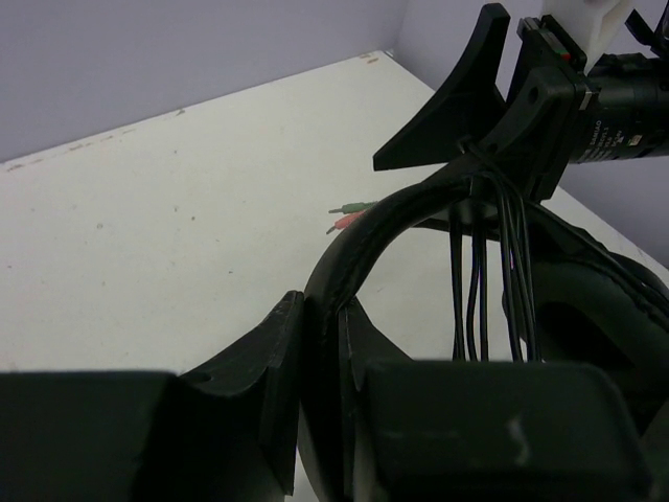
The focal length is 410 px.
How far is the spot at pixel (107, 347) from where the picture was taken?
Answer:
408 millimetres
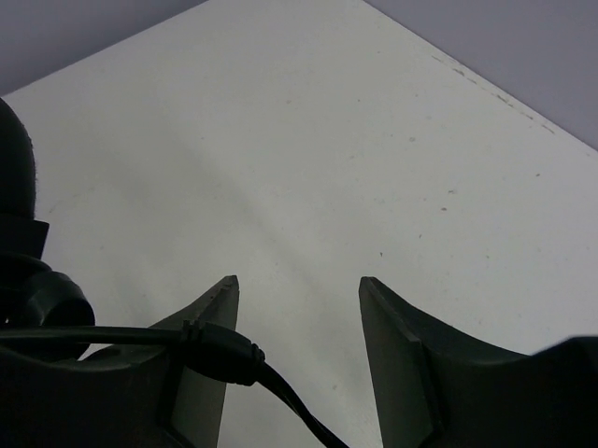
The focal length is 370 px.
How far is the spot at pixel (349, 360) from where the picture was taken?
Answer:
351 millimetres
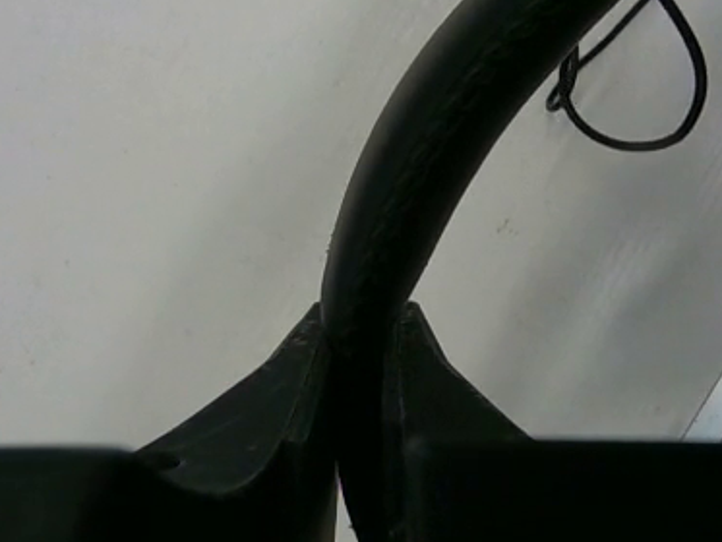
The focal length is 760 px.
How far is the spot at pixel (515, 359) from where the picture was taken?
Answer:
350 millimetres
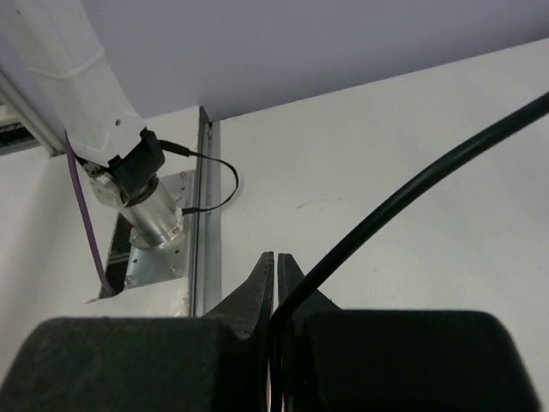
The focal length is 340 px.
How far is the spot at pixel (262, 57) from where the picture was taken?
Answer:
615 millimetres
